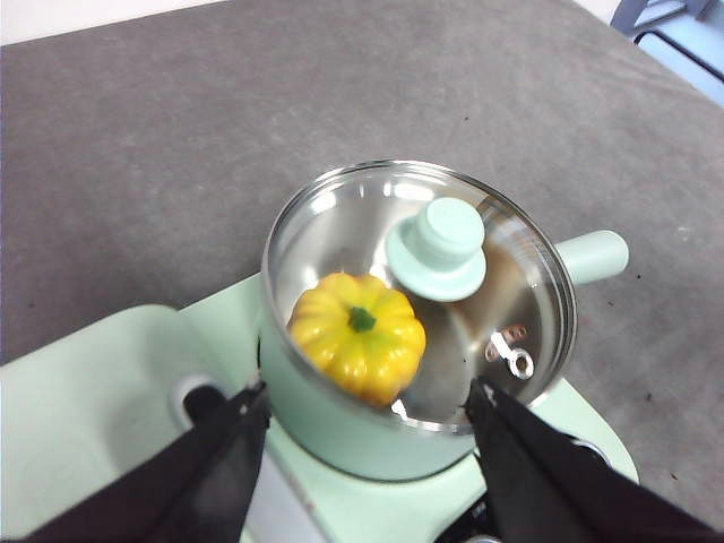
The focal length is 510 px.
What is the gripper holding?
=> Nothing visible
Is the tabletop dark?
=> Yes, dark grey
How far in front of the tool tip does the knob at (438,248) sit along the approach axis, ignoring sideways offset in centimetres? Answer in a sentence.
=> The knob at (438,248) lies ahead of the gripper tips, along the gripper axis, by 10.9 centimeters.
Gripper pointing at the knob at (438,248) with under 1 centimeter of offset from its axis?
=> no
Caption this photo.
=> A glass-lidded pot with a yellow pumpkin-shaped item sits on a pale green toy stove in front of a robot gripper.
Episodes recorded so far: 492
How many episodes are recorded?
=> 492 episodes
